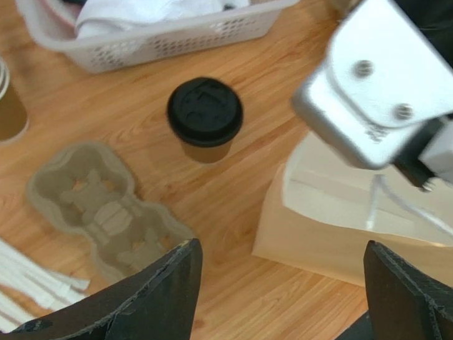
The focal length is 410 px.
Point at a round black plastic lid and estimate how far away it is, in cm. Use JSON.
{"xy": [205, 107], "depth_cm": 46.2}
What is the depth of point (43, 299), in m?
0.448
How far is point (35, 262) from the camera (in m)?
0.471
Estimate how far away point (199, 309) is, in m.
0.485
